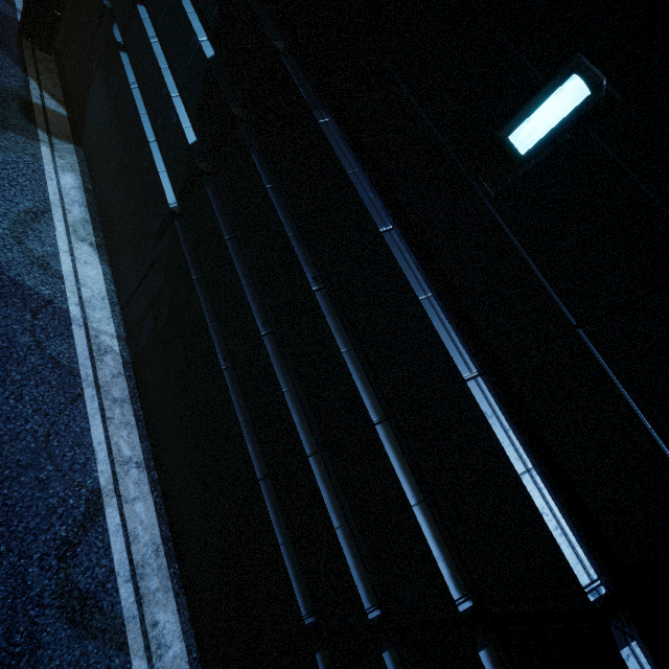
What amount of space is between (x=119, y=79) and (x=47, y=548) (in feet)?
27.5

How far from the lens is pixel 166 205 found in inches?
217

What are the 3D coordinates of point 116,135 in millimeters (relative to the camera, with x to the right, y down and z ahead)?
(-4793, -4379, 7355)

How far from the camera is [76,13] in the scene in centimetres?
908

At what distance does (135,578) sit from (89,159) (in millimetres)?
9280

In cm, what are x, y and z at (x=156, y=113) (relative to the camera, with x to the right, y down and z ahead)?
(-308, -382, 578)

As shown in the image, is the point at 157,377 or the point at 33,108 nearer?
the point at 157,377

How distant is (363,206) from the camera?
320 centimetres

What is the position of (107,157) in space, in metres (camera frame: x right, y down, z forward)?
(-5.21, -4.06, 7.67)

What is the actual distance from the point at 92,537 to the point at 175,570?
1408 millimetres

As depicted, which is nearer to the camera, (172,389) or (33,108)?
(172,389)

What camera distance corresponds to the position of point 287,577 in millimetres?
3758

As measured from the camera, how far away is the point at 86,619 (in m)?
4.57

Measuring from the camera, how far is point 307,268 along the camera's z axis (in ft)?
12.0

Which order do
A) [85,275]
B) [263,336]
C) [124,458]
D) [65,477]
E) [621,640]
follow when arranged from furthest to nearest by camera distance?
[85,275]
[124,458]
[65,477]
[263,336]
[621,640]

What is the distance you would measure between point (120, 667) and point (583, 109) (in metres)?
7.96

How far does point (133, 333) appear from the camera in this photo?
22.1 feet

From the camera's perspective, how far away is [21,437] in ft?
16.6

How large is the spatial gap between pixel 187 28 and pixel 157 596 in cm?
884

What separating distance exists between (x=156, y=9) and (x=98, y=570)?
9.16 meters

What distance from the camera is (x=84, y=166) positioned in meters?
8.51

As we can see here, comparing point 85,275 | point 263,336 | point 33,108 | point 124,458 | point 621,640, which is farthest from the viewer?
point 33,108

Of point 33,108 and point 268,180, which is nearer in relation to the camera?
point 268,180
